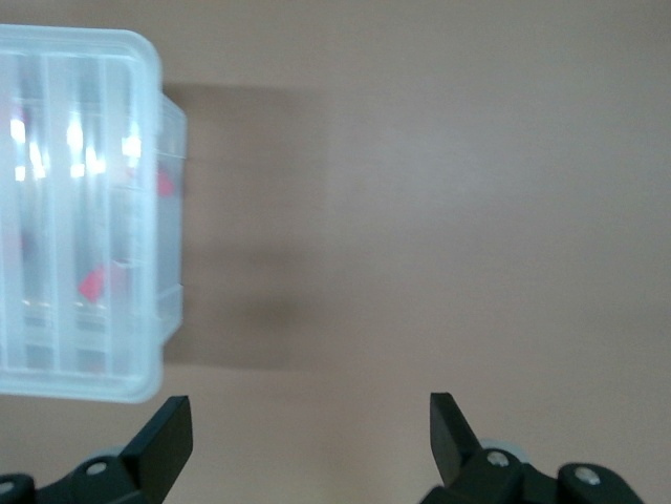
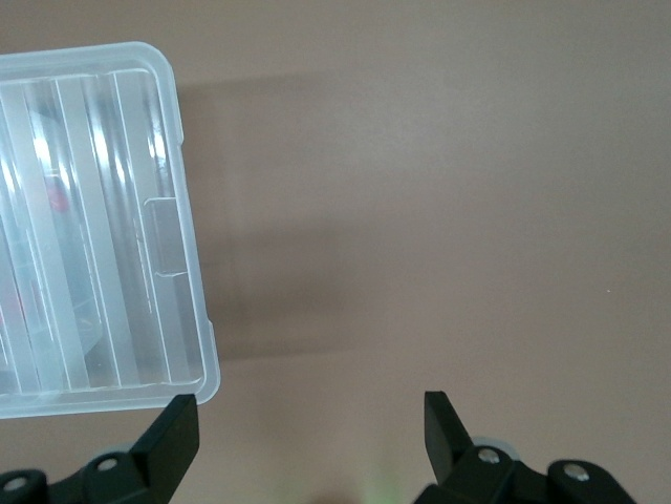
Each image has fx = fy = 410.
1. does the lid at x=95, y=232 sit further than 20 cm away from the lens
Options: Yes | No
Yes
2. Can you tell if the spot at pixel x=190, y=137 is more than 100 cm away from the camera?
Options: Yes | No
No
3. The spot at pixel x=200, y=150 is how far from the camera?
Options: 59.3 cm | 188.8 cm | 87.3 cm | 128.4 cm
59.3 cm
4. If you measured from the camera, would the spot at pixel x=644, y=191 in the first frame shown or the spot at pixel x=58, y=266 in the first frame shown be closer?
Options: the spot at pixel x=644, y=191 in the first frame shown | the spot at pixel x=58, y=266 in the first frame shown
the spot at pixel x=58, y=266 in the first frame shown
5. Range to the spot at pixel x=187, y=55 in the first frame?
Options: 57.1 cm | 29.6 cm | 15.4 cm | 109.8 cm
57.1 cm
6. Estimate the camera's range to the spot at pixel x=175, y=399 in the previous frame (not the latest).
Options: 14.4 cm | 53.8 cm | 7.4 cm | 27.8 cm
14.4 cm
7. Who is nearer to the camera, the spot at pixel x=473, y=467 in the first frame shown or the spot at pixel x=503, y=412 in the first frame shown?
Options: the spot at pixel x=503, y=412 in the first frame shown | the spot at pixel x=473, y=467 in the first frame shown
the spot at pixel x=473, y=467 in the first frame shown
